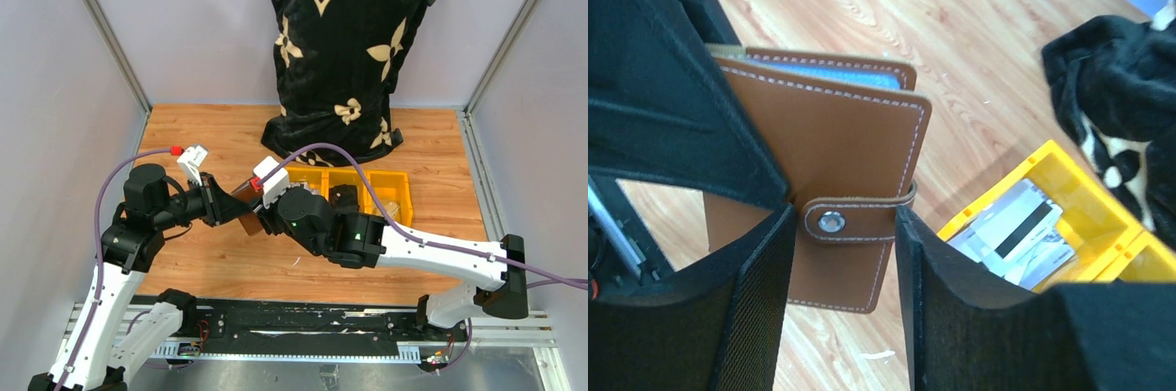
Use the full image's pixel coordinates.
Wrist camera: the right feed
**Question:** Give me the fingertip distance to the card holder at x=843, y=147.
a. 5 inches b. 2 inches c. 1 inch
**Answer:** c.

